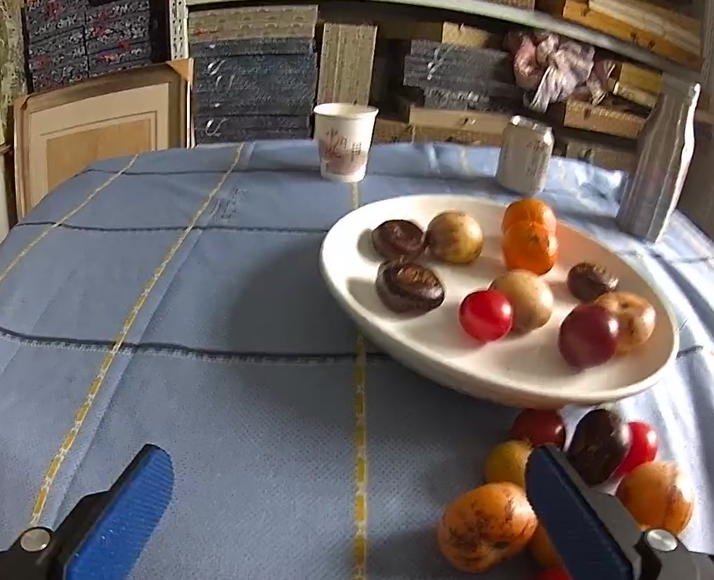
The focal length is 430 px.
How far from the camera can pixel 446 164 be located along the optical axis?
579 mm

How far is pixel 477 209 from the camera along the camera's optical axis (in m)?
0.389

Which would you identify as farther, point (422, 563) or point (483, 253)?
point (483, 253)

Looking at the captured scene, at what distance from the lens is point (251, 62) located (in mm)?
1182

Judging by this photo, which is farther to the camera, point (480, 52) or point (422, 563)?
point (480, 52)

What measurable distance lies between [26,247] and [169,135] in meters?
0.952

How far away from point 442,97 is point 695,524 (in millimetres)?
1329

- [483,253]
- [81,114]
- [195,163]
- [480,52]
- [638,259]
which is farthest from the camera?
[480,52]

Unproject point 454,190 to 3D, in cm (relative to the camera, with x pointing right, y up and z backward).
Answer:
(11.7, 12.1, -50.4)

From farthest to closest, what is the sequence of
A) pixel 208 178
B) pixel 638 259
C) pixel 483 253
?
pixel 208 178, pixel 638 259, pixel 483 253

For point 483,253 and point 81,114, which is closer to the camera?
point 483,253

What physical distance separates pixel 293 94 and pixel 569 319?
124.6cm

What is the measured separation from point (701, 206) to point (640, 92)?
0.571m

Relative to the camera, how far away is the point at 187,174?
20.02 inches

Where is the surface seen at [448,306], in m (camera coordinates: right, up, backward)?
(0.062, -0.011, -0.289)

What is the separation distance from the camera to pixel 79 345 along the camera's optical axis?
0.247 metres

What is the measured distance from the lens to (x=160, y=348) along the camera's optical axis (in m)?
0.251

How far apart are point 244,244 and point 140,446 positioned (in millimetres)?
210

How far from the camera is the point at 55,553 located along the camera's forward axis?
5.5 cm

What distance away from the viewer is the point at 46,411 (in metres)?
0.198

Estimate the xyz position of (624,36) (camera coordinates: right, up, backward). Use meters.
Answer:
(0.893, 0.878, -1.061)

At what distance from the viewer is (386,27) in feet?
4.137

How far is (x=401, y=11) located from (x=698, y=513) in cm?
149.7
